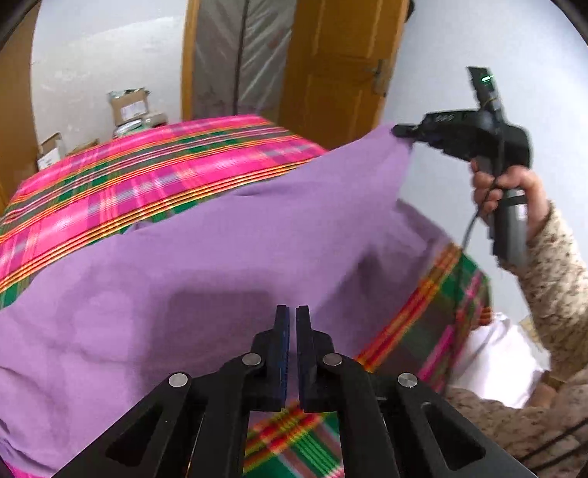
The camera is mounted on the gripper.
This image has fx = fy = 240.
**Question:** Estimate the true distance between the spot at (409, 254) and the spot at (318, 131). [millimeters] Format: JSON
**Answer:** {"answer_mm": 1346}

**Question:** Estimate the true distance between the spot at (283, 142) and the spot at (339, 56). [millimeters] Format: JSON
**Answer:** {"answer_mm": 1016}

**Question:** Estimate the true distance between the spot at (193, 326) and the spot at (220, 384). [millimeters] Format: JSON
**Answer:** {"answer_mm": 92}

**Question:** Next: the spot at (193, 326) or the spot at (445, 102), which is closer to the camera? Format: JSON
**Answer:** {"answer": "spot at (193, 326)"}

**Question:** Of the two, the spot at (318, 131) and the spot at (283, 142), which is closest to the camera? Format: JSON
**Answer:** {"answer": "spot at (283, 142)"}

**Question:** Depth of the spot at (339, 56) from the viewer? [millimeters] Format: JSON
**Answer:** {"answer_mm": 1037}

